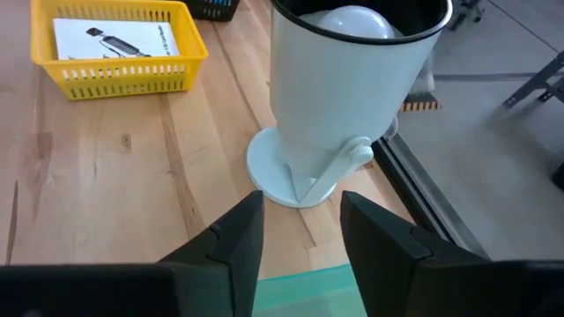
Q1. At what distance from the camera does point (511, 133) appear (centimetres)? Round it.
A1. approximately 222cm

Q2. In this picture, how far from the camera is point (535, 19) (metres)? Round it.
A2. approximately 3.55m

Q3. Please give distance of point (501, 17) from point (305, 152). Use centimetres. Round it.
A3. approximately 485cm

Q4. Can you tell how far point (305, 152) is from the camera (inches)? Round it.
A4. approximately 9in

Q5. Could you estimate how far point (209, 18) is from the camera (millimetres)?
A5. approximately 446mm

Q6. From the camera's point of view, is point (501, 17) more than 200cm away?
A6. yes

